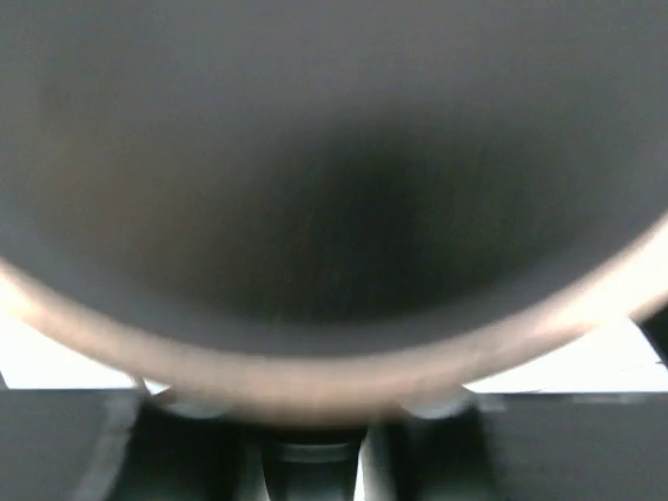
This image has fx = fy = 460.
Could you estimate how far the point at (27, 441) is from the camera?
[A] 0.7 in [B] 2.2 in [C] 4.0 in [D] 1.2 in
D

Does the point at (494, 460) lie beyond 3 in of the camera?
[A] No [B] Yes
A

Estimate the distance between the camera and the point at (513, 447).
[A] 0.5 in [B] 1.5 in [C] 0.7 in [D] 1.0 in
B

The point at (20, 399) — depth?
[A] 1.2 in [B] 0.6 in [C] 2.6 in
A

What's the camera's distance to the point at (624, 447)?
[A] 2.1 in [B] 1.2 in [C] 3.7 in [D] 0.7 in
B

I'm wondering how far the point at (657, 478) is from the point at (20, 399).
[A] 7.2 in [B] 3.5 in [C] 14.8 in [D] 1.7 in
D

Tell me the distance from the viewpoint to the point at (541, 404).
[A] 1.3 in [B] 0.6 in
A

